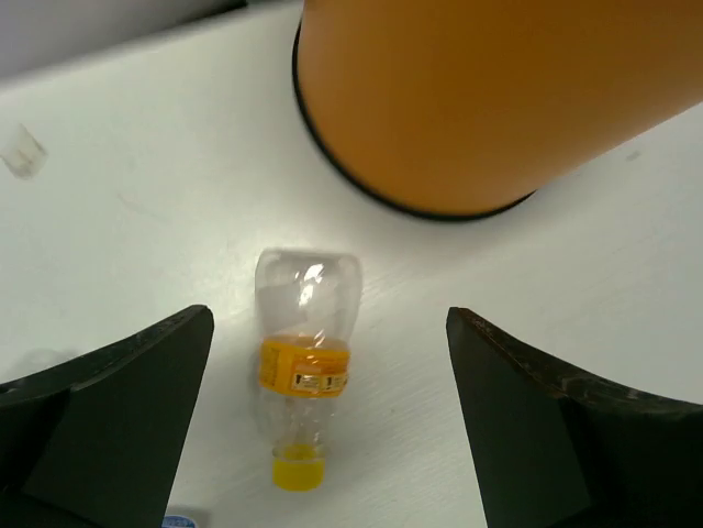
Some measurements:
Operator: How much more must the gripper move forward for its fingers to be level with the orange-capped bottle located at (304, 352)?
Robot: 39 mm.
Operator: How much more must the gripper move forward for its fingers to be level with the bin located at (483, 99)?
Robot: 86 mm.
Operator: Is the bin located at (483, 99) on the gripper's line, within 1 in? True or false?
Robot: False.
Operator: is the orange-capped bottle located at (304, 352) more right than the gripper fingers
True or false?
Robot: False.
